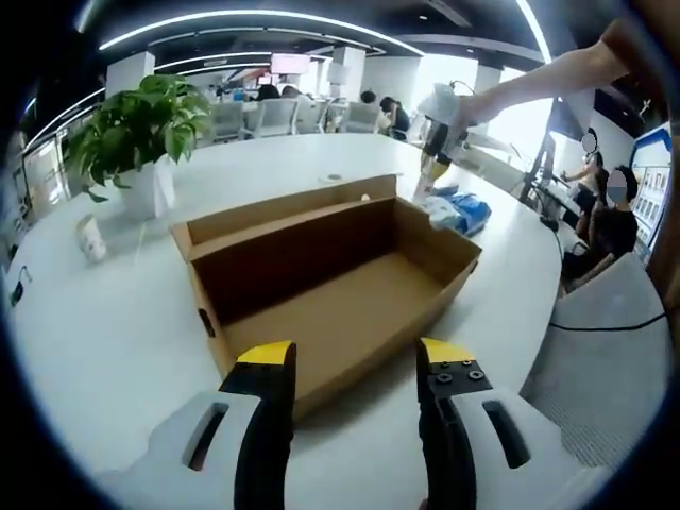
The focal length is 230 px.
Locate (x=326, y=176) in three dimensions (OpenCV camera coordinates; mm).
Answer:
(-62, -190, 585)

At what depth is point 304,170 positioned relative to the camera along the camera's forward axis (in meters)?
0.605

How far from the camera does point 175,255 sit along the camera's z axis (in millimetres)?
287

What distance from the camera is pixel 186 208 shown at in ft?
1.285

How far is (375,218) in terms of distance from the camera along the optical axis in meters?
0.320

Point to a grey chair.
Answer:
(611, 340)

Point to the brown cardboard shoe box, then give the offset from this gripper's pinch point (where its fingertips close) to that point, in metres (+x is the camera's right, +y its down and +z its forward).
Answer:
(340,287), offset (-0.009, 0.001, 0.164)

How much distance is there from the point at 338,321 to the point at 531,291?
14.75 inches

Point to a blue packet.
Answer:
(459,208)

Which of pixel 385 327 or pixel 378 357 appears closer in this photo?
pixel 378 357

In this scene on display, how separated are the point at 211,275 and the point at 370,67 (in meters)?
7.090

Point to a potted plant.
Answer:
(140,125)

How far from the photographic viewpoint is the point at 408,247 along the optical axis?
338 mm

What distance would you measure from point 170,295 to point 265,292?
0.144m

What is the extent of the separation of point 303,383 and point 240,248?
5.76 inches

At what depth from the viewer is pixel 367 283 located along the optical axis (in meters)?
0.301

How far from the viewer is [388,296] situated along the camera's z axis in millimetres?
287

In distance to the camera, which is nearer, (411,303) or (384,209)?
(411,303)

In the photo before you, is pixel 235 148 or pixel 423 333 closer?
pixel 423 333

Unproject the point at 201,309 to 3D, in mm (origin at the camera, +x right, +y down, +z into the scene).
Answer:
(-114, 48, 141)

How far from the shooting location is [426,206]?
36.9 centimetres
